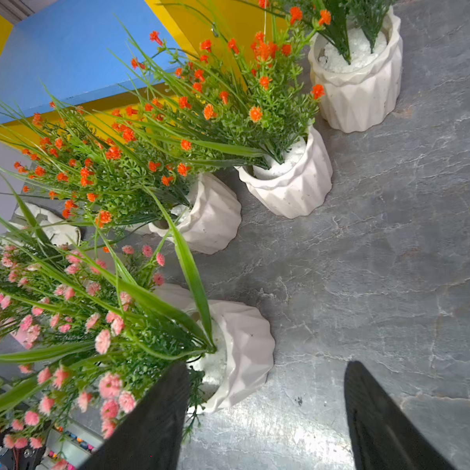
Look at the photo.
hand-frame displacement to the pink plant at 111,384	Left by 0.072 m / down by 0.028 m / forward by 0.017 m.
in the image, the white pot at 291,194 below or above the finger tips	Above.
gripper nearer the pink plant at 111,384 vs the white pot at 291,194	The pink plant.
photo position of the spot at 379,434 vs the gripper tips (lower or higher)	Lower.
